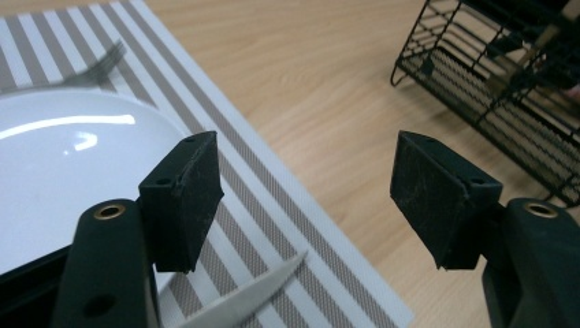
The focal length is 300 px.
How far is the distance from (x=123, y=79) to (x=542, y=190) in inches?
16.09

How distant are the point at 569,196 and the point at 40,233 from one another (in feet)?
1.416

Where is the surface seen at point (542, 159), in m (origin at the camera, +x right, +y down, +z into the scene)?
(0.259, -0.005, 0.302)

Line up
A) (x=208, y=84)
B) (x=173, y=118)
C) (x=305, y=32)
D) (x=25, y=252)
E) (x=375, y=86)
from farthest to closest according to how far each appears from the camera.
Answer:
1. (x=305, y=32)
2. (x=375, y=86)
3. (x=208, y=84)
4. (x=173, y=118)
5. (x=25, y=252)

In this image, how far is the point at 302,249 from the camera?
206 mm

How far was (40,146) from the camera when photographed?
0.714 feet

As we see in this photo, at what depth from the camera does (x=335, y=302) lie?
0.188 meters

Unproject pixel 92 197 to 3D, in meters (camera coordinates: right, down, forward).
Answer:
(-0.136, 0.023, 0.202)

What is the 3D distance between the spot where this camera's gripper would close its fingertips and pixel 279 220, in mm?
118

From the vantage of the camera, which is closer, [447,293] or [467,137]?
[447,293]

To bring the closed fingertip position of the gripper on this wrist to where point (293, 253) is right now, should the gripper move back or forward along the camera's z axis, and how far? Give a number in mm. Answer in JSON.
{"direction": "forward", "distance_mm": 96}

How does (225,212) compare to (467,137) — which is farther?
(467,137)

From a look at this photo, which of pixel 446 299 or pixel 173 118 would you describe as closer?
pixel 446 299

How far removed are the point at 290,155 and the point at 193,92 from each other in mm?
114

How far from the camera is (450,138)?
302 mm

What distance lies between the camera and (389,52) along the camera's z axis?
38.5 cm

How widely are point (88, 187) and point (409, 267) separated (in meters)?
0.233

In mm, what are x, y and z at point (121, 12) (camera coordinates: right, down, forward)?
(-197, -177, 343)

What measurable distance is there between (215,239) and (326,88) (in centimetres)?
19.9

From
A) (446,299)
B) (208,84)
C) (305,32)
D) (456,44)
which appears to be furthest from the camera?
(456,44)

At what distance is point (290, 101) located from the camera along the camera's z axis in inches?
11.69

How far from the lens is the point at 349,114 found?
30.0cm

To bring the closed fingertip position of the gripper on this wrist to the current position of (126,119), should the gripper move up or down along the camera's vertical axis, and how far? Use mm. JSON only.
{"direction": "up", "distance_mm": 31}

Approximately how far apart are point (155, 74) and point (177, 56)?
36 mm

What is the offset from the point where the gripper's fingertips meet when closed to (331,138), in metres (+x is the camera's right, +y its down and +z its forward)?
(0.034, -0.019, 0.167)

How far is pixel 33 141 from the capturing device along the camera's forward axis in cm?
22.0

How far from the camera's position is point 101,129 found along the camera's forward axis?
234 mm
